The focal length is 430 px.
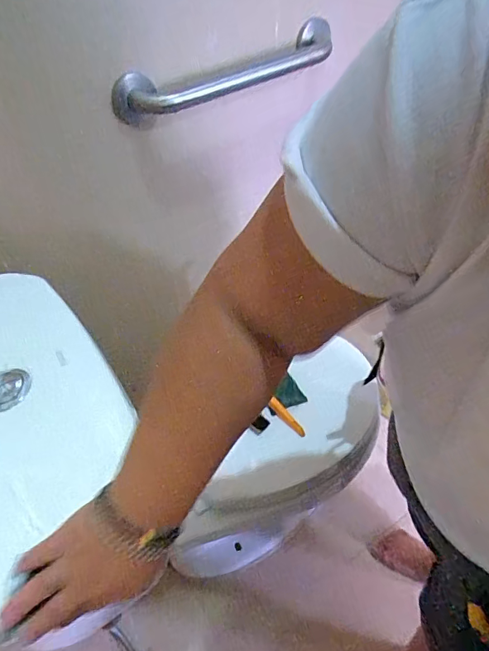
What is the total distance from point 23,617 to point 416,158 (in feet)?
1.35

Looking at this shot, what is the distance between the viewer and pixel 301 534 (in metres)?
1.07

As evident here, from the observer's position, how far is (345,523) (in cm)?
106.9

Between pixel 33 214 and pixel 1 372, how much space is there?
0.36 m

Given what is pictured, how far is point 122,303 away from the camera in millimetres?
1003

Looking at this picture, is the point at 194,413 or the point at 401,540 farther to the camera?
the point at 401,540

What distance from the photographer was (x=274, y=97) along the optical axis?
2.637ft

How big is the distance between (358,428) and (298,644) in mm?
563

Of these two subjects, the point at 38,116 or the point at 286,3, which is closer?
the point at 38,116

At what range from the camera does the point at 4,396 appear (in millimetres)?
461

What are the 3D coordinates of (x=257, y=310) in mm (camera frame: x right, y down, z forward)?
(9, -11, 317)

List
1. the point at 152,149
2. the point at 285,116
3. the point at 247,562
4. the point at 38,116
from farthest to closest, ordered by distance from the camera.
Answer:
the point at 247,562
the point at 285,116
the point at 152,149
the point at 38,116

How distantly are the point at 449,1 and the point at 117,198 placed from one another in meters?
0.71

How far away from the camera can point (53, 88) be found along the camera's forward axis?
538 millimetres

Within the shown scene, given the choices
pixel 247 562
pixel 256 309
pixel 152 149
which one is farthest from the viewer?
pixel 247 562

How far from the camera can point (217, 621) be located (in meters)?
0.97

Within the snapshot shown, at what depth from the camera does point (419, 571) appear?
0.95 m

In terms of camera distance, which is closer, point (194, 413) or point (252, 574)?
point (194, 413)

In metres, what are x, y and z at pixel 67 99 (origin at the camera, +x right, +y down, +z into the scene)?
(-0.233, -0.297, 0.572)

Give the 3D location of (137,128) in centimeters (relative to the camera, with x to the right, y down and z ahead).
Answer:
(-17.1, -31.4, 69.2)

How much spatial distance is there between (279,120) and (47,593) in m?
0.83

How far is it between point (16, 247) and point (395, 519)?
1026 millimetres

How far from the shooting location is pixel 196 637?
94.6cm
